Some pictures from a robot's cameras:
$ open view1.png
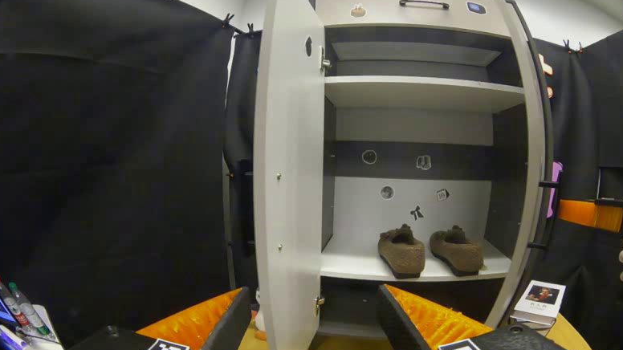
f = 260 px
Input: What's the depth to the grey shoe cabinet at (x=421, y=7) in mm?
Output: ~399 mm
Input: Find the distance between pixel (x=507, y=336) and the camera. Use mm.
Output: ~56 mm
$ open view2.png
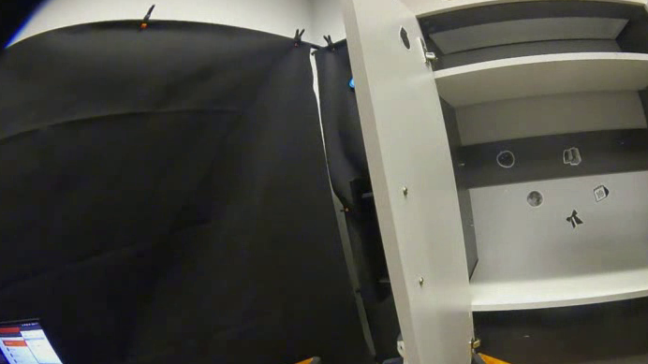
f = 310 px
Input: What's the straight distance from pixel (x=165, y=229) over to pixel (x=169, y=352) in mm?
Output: ~388 mm
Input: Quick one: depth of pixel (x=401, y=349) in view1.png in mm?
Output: ~90 mm
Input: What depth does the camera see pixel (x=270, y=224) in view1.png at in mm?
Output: ~269 mm
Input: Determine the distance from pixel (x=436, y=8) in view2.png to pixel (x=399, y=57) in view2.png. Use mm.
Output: ~249 mm
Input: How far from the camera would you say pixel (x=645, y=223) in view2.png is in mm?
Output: ~372 mm
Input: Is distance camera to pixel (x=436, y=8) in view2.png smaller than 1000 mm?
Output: Yep
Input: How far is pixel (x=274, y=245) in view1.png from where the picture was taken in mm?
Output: ~279 mm
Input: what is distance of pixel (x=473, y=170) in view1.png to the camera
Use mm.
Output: ~649 mm
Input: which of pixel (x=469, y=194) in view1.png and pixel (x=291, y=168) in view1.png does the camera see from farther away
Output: Pixel (x=469, y=194) in view1.png
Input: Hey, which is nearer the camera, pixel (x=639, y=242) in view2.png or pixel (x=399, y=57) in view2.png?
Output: Pixel (x=399, y=57) in view2.png
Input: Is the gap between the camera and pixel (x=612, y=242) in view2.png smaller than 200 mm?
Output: Nope
